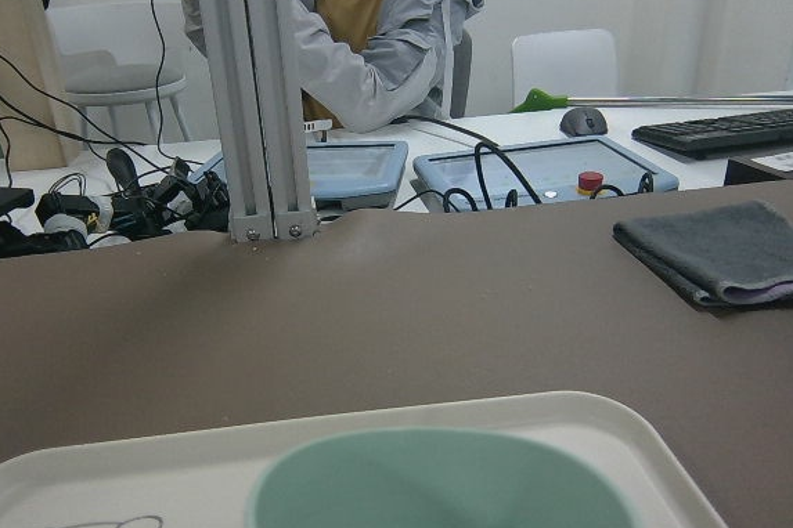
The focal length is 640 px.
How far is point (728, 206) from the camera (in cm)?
50.8
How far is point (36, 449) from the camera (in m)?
0.32
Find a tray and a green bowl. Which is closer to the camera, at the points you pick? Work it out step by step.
Tray: pixel (144, 512), depth ≈ 27.7 cm
Green bowl: pixel (386, 507), depth ≈ 18.9 cm
Comparison: 18.9 < 27.7
Closer to the camera: green bowl
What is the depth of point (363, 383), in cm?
35.2
